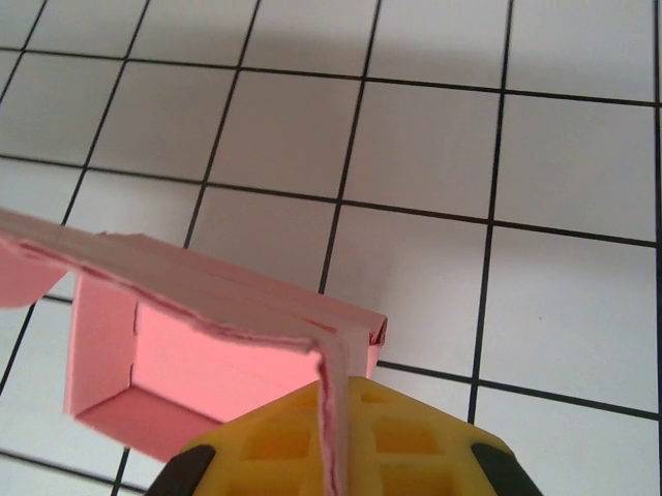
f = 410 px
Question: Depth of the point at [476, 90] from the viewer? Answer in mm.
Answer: Around 292 mm.

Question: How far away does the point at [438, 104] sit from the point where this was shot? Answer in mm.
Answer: Around 291 mm.

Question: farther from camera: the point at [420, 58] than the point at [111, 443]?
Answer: Yep.

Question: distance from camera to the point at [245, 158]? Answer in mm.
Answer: Around 297 mm.

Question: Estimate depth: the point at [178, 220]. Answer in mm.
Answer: Around 289 mm.

